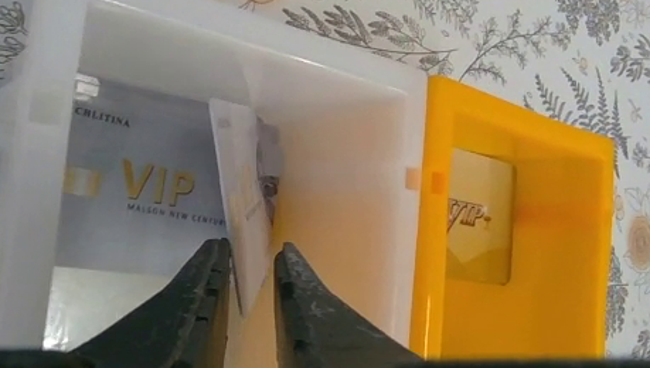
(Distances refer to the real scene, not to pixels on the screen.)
Pixel column 115, row 228 and pixel column 286, row 218 are 2.6 inches apart.
Pixel column 392, row 222 is at a depth of 7.5 inches.
From the viewpoint of this photo, pixel column 286, row 218 is 8.9 inches away.
